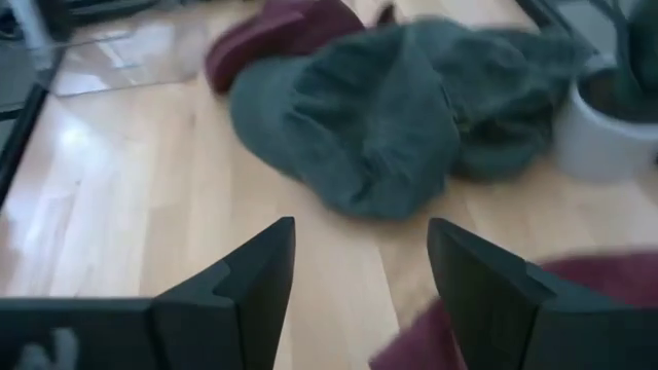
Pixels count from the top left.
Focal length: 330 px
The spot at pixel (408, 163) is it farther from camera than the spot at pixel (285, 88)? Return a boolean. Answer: false
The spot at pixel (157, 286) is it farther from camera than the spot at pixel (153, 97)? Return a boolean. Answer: false
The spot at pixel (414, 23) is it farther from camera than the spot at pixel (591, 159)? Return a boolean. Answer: true
